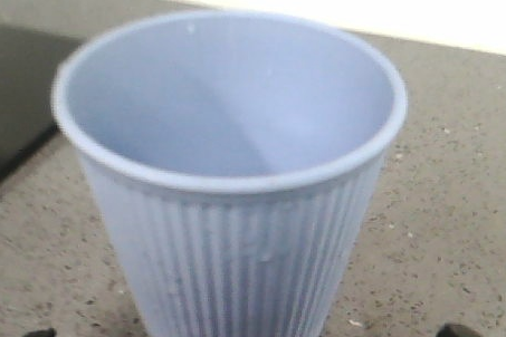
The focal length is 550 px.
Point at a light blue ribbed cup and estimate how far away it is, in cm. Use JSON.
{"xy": [231, 134], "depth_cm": 17.7}
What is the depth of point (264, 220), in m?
0.110
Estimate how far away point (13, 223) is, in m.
0.249
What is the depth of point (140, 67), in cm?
15.4
